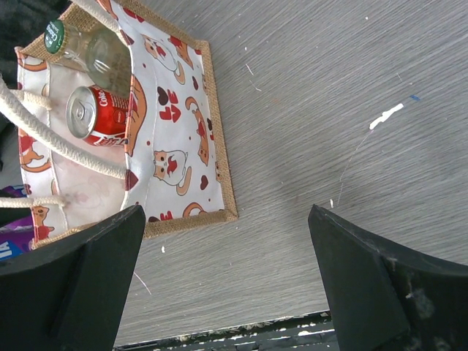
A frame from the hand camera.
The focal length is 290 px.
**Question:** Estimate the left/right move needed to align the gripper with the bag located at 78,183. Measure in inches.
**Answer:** Around 6.6 in to the left.

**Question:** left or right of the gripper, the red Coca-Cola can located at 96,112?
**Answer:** Left!

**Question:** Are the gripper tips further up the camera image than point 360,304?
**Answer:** Yes.

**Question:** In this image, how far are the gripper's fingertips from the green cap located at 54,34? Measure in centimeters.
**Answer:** That's about 20.0 cm.

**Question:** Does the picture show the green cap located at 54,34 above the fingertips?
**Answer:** Yes.

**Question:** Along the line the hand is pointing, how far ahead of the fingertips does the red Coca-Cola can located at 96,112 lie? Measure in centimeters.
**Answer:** Estimated 14.9 cm.

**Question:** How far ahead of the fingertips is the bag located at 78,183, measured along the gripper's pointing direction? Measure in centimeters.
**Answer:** 11.8 cm from the fingertips.

